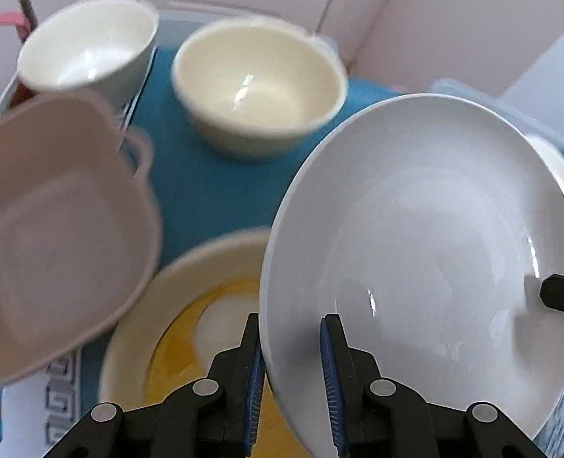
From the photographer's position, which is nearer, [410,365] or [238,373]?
[238,373]

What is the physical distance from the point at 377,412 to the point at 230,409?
36 millimetres

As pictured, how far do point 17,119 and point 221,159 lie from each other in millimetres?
187

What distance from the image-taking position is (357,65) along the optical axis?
52.94 inches

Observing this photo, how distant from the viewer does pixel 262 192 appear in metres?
0.298

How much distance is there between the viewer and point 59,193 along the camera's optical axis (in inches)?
9.51

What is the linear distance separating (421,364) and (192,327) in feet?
0.512

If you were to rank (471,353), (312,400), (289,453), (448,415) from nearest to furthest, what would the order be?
(448,415), (312,400), (471,353), (289,453)

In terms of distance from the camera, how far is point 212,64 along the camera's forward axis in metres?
0.293

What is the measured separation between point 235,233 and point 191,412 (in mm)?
216

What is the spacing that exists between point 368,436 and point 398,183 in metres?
0.119

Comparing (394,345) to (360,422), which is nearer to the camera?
(360,422)

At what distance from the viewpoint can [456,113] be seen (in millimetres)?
141

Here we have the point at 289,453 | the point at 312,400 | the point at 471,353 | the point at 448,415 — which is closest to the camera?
the point at 448,415

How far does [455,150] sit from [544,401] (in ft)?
0.493

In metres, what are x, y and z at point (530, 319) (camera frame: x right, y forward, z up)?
(0.144, 0.151, -0.050)

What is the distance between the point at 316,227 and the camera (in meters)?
0.136

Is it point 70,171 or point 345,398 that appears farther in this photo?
point 70,171

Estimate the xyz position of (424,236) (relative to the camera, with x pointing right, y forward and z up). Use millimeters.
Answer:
(70, 154, -3)

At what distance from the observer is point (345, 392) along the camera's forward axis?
0.076m

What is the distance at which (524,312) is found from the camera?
153mm

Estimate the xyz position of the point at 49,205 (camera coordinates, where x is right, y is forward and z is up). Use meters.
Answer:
(-0.197, 0.235, 0.024)

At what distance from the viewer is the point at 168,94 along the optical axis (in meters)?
0.315
